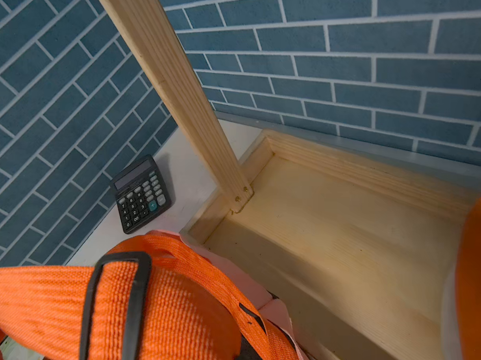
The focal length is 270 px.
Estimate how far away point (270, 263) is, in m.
0.39
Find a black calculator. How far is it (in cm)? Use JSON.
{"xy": [143, 200], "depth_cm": 56.3}
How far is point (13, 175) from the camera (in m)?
0.52
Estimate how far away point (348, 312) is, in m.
0.32
